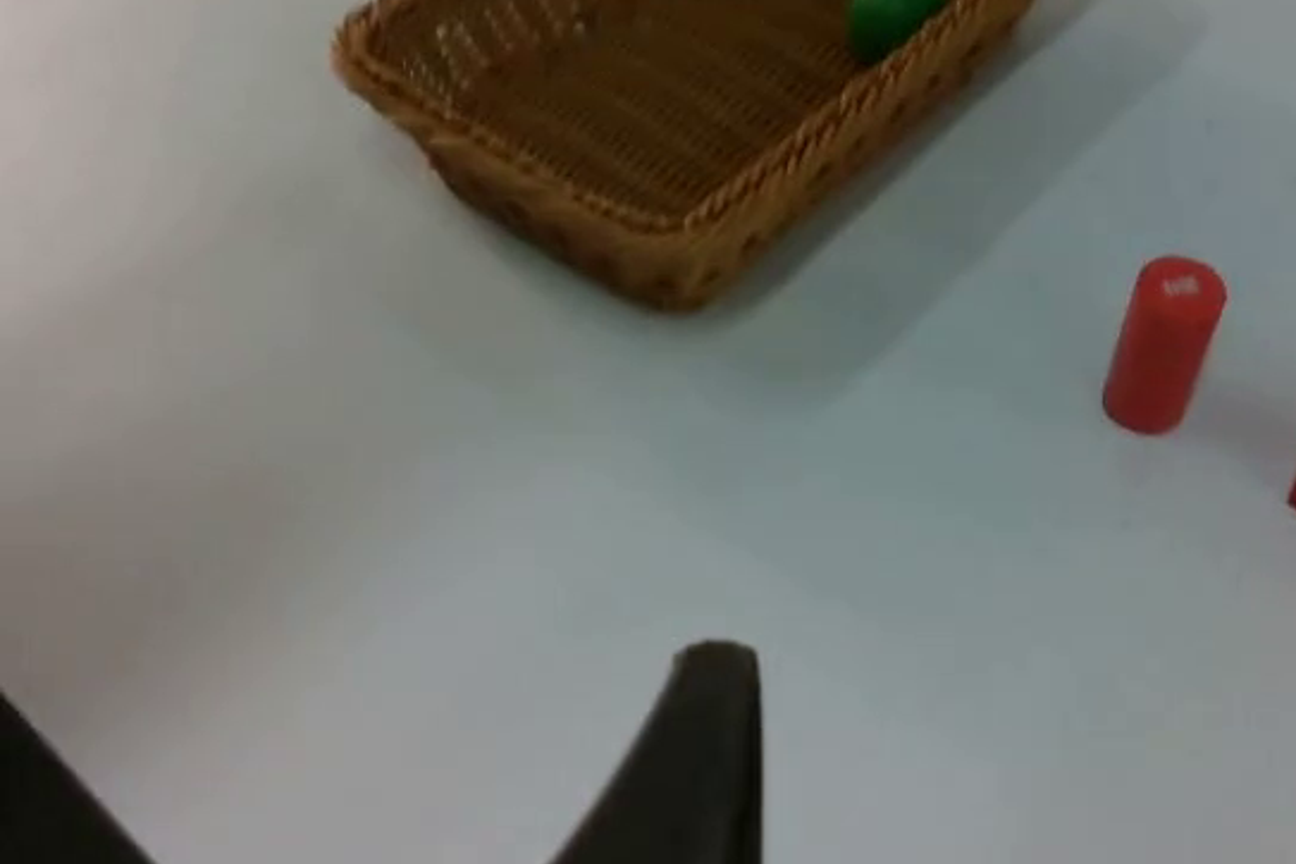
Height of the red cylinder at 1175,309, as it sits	6.2 centimetres.
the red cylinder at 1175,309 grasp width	2.8 centimetres.
